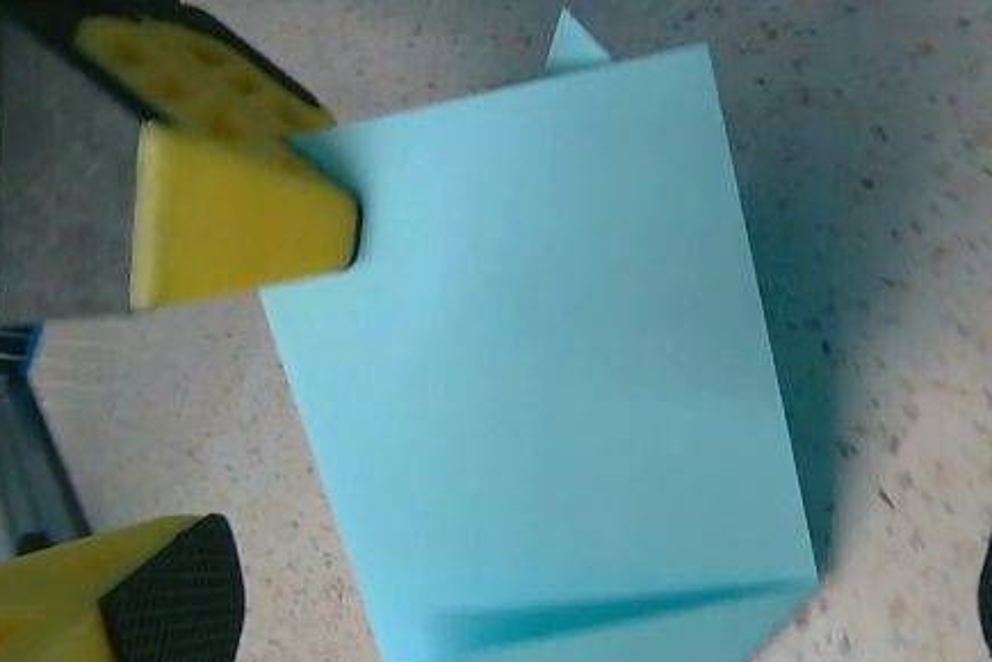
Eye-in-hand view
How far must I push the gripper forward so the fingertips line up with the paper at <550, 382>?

6.6 cm.

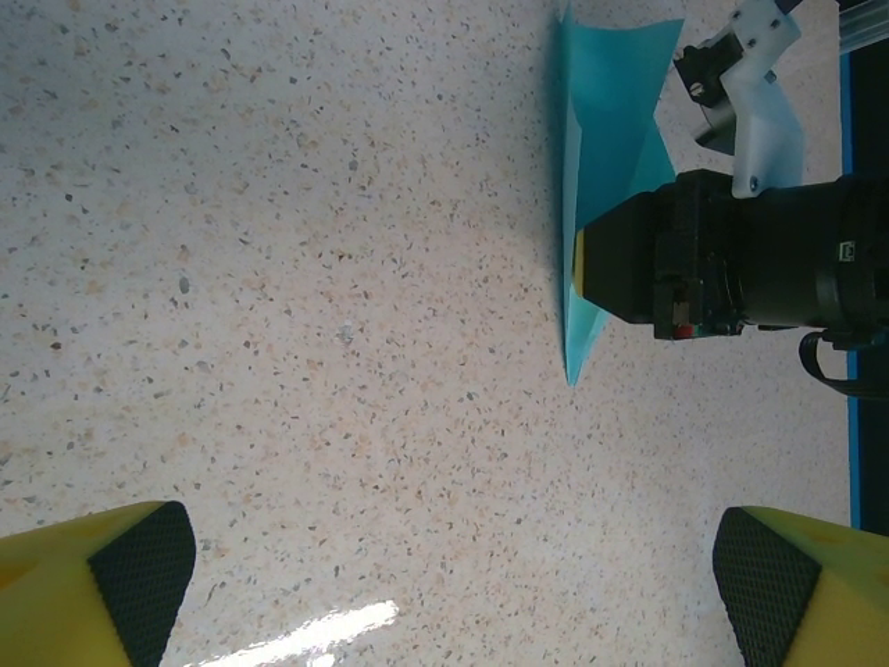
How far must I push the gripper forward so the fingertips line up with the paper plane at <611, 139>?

25.4 cm.

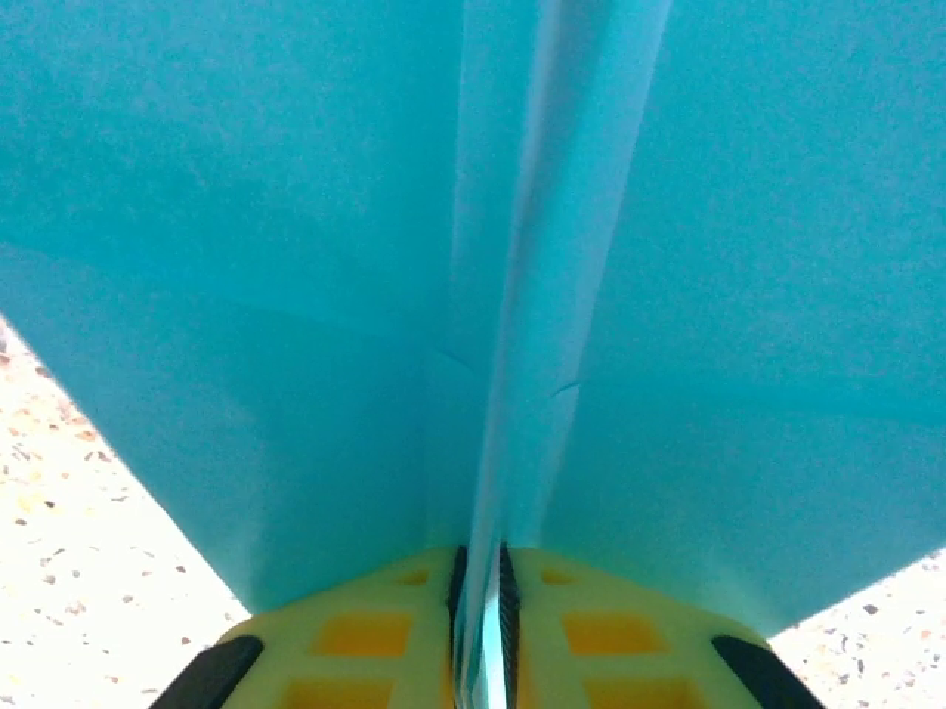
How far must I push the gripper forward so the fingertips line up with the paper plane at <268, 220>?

0.6 cm.

